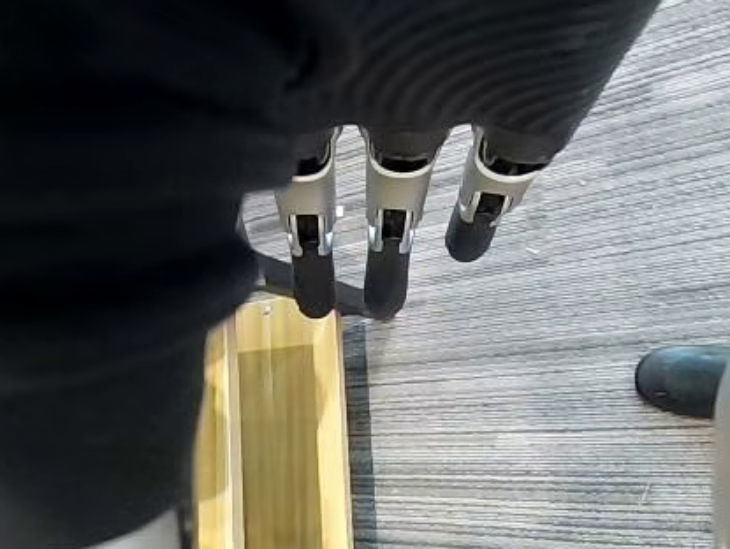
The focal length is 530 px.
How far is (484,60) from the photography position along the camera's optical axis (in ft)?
0.225

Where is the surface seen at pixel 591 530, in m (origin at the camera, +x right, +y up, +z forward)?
(0.224, -0.253, 0.508)

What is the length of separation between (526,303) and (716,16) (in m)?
0.320

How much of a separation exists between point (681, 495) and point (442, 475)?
0.232 metres

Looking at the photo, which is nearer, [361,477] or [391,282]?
[391,282]

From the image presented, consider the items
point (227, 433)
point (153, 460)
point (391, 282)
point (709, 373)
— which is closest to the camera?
point (153, 460)

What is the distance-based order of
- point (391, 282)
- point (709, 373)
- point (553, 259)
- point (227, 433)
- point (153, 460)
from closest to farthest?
point (153, 460) → point (391, 282) → point (227, 433) → point (709, 373) → point (553, 259)

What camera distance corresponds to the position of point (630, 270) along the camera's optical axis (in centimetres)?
52.9

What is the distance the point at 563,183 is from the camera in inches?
22.38

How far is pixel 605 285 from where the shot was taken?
53.6 cm

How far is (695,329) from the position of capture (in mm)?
496

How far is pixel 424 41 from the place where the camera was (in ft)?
0.206

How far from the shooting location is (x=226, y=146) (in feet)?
0.163

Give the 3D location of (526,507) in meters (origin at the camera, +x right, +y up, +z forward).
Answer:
(0.169, -0.244, 0.538)

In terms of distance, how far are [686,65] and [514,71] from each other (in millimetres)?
573

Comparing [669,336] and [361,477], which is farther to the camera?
[361,477]

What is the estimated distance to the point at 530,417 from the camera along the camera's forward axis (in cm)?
55.0

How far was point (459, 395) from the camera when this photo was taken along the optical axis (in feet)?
1.928

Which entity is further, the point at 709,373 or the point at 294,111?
the point at 709,373

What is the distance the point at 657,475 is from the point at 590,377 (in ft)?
0.353

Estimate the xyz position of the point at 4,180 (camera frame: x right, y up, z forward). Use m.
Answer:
(-0.026, 0.007, 0.039)

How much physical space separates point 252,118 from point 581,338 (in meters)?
0.545

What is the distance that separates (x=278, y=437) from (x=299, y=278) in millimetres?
446
